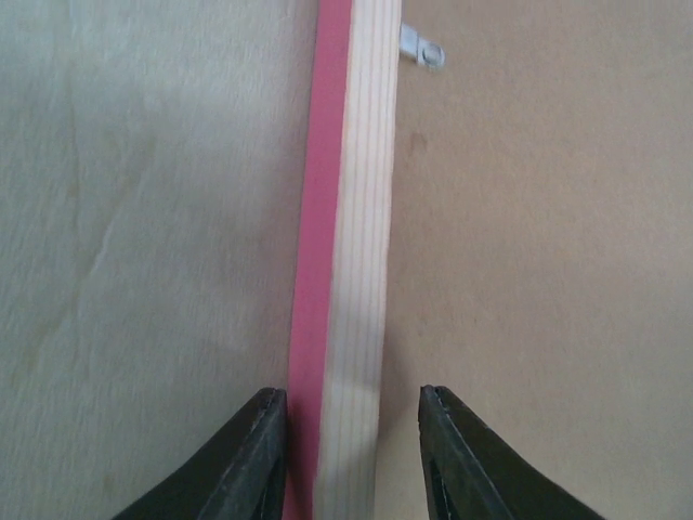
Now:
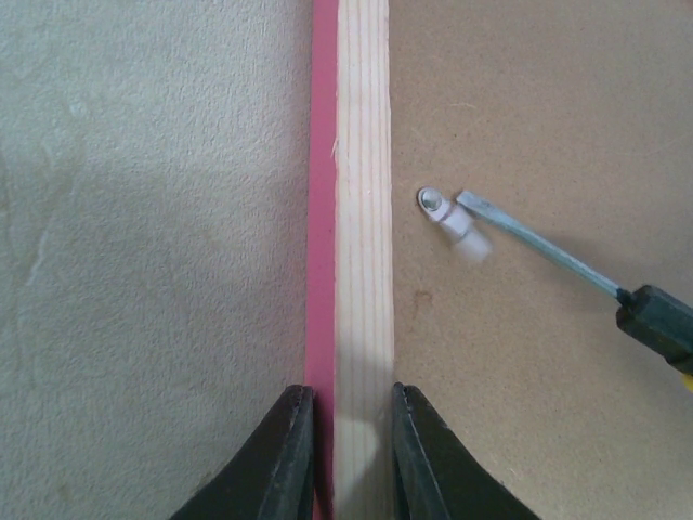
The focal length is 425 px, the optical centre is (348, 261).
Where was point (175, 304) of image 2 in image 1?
[227, 307]
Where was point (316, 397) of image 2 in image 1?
on the gripper
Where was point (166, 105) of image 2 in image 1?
[236, 109]
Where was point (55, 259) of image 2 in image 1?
[119, 251]
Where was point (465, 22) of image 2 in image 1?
[512, 66]
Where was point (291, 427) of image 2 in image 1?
on the gripper
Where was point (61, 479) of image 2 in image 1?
[106, 470]
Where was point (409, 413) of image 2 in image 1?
on the gripper
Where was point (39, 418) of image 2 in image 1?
[90, 409]
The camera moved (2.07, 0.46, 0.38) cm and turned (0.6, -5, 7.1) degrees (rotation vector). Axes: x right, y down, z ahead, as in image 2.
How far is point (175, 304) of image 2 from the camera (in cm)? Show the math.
In image 1: (227, 307)
Lens distortion: small
Without the rotation = (227, 307) rotated by (-0.6, 5, -7.1) degrees = (273, 323)
Parallax in x = 273 - 175 = 98 px
Pixels from centre = 273 - 348 = -75 px
Depth = (focal length * move right - pixels from centre * move ahead) / parallax = (425 * 2.07 - (-75) * 0.38) / 98 = (879.75 - (-28.5)) / 98 = 908.25 / 98 = 9.3 cm
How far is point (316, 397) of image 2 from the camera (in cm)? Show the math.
In image 1: it moves with the camera, so can't triangulate
Depth by eye: about 9.1 cm
